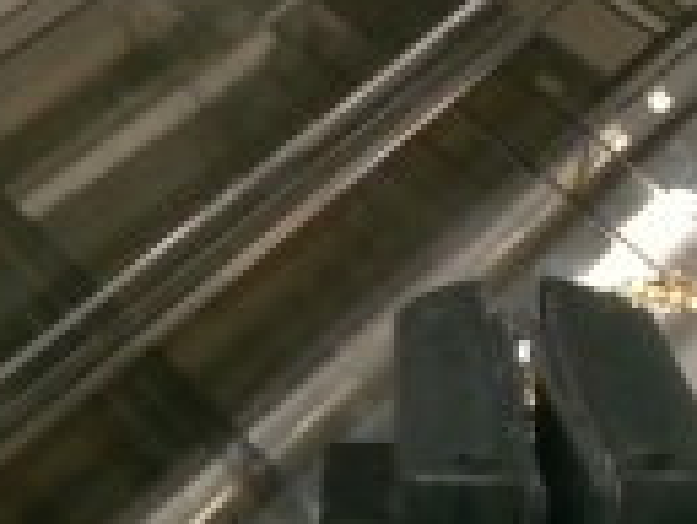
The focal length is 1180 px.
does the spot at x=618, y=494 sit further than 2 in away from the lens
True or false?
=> True
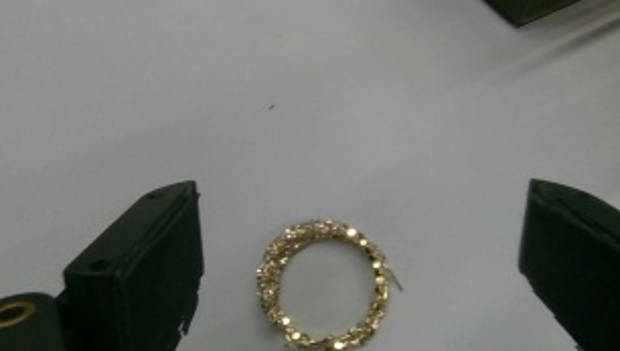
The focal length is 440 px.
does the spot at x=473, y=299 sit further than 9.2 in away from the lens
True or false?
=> False
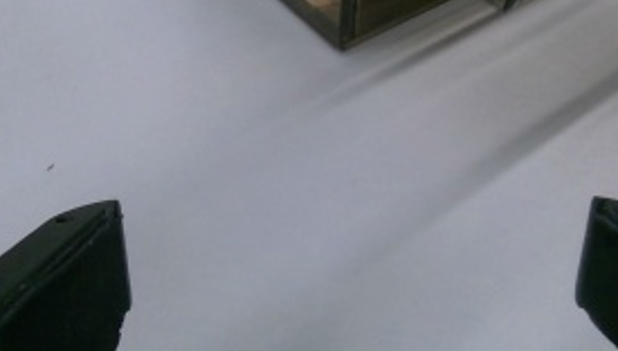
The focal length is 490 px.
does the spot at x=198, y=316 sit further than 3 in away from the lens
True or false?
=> True
